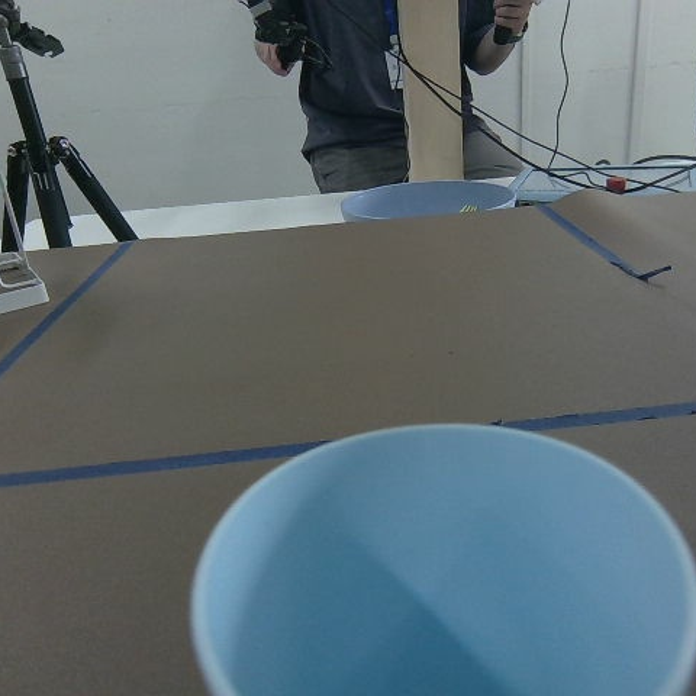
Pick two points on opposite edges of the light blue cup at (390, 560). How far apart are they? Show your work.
Physical span ≈ 8.8 cm
Opposite edges: (200, 560), (692, 560)
Apparent span = 692 - 200 = 492 px
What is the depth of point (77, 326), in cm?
44.8
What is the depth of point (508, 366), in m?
0.353
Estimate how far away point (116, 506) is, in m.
0.265
